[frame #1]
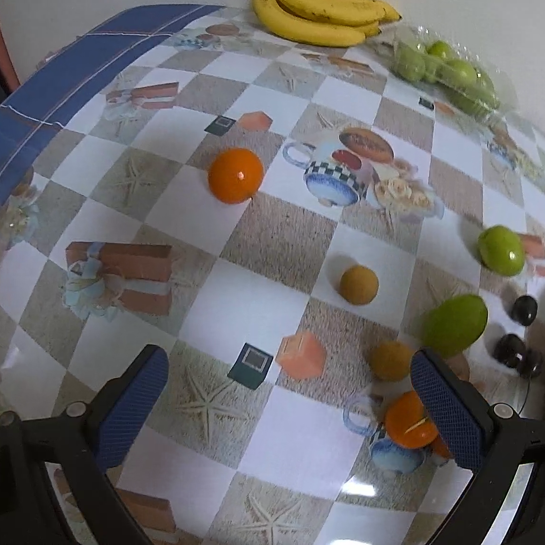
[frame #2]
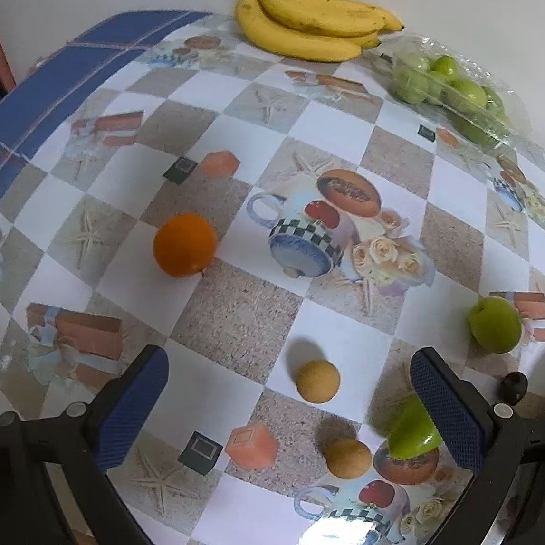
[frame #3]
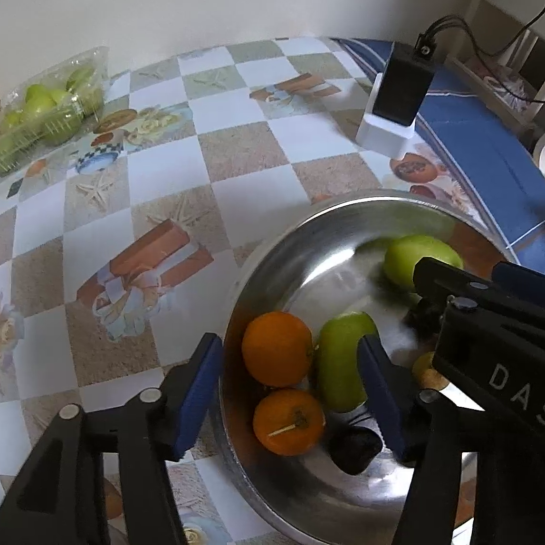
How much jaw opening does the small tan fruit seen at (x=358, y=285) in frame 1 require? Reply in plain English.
Best guess: 2.5 cm.

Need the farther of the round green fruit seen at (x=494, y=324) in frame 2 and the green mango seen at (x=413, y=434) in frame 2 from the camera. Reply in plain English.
the round green fruit

